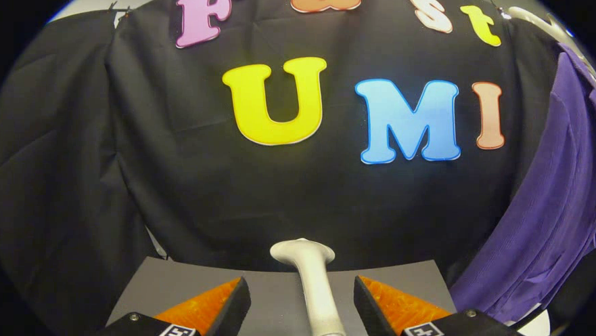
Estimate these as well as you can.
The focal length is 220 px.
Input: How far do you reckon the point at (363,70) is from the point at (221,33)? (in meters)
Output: 0.513
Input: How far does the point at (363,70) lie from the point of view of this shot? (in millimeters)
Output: 642
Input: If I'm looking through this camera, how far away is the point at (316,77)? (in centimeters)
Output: 68.1
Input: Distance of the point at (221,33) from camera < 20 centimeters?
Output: no
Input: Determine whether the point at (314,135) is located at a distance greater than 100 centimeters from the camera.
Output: no
